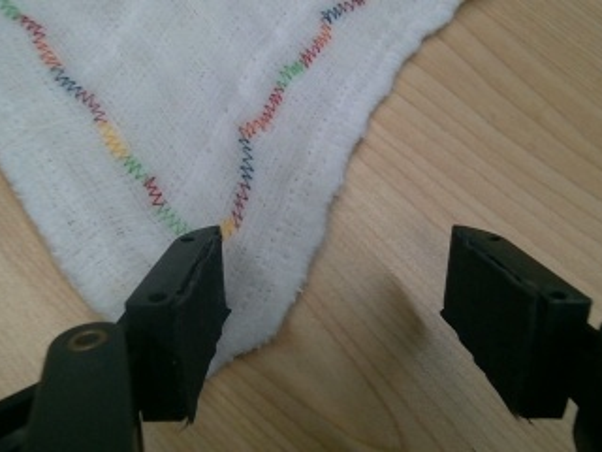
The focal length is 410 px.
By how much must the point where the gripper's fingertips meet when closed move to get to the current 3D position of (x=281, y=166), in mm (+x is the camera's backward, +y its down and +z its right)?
(-12, -24, -15)

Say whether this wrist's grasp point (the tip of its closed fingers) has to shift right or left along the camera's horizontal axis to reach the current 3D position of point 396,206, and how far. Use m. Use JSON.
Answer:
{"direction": "right", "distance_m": 0.020}

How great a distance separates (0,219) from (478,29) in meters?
0.171

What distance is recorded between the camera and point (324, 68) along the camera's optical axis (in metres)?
0.139

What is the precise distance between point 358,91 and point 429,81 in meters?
0.027

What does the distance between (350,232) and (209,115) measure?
0.056 m

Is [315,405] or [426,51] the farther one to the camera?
[426,51]

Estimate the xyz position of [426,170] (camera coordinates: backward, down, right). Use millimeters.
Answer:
(-131, -18, 40)

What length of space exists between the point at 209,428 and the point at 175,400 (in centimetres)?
4.0

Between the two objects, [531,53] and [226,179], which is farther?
[531,53]

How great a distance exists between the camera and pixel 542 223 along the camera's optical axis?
0.130 m

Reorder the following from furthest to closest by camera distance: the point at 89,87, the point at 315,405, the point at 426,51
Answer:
the point at 426,51
the point at 89,87
the point at 315,405

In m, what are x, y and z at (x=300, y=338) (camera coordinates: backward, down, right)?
(-0.108, 0.030, 0.000)

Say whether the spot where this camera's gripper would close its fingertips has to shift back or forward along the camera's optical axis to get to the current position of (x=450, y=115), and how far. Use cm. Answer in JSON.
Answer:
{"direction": "forward", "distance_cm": 2.7}

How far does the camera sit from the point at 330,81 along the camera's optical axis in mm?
137

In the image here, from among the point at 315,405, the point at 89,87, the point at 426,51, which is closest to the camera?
the point at 315,405

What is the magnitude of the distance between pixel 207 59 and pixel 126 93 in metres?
0.028

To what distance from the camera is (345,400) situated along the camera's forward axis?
0.104 metres

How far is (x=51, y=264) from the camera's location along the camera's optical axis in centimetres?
10.6

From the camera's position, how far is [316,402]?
103mm

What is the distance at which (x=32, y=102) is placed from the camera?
0.394 ft

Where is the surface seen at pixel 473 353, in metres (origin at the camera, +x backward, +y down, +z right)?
(-0.083, 0.026, 0.035)

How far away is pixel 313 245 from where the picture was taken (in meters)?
0.117

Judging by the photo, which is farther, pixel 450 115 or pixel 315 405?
pixel 450 115

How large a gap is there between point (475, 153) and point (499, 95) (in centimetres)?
2.8

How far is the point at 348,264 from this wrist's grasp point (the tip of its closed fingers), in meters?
0.008

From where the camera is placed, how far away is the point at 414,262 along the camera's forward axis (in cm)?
12.0
